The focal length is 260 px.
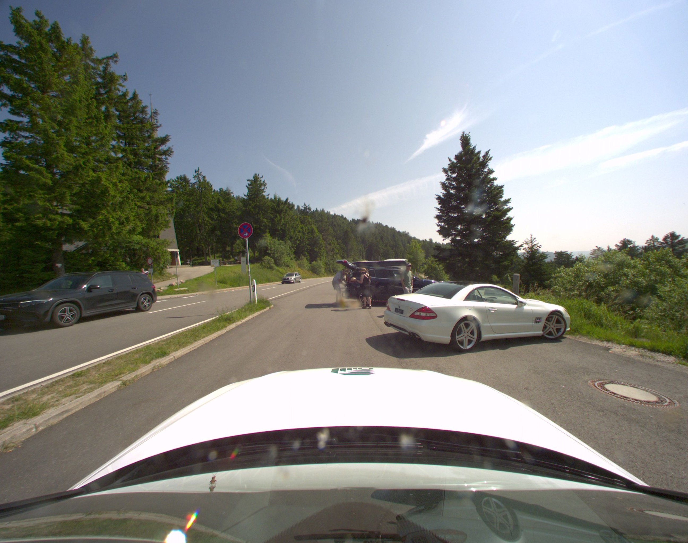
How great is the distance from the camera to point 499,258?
56.0 ft

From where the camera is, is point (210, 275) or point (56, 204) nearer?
point (56, 204)

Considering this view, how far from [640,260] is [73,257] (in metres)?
37.8

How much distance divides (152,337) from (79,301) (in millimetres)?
4505

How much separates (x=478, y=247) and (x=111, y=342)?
18.3 meters

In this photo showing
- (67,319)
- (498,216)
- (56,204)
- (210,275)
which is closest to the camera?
(67,319)

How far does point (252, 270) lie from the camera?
132ft

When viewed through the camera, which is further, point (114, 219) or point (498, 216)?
point (114, 219)

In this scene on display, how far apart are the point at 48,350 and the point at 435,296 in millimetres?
7809

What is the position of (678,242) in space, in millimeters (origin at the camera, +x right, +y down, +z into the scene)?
(90884, -7498, 71030)

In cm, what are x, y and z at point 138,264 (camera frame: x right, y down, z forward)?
(-2273, -63, 2779)

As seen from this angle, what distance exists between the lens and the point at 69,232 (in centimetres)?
1758

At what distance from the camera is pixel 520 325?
546 centimetres

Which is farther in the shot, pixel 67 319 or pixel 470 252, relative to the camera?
pixel 470 252

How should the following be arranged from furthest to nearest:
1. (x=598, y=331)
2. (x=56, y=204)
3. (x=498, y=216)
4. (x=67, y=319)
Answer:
(x=56, y=204) → (x=498, y=216) → (x=67, y=319) → (x=598, y=331)

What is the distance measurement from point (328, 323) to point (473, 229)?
46.9 feet

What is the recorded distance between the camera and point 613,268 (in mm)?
18973

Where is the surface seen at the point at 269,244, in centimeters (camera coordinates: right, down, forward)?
(-1548, -484, 4993)

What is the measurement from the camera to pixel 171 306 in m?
11.9

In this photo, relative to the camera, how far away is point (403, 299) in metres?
5.35

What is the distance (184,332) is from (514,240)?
18944mm

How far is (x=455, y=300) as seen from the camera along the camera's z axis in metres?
5.05

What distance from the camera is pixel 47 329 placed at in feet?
23.9
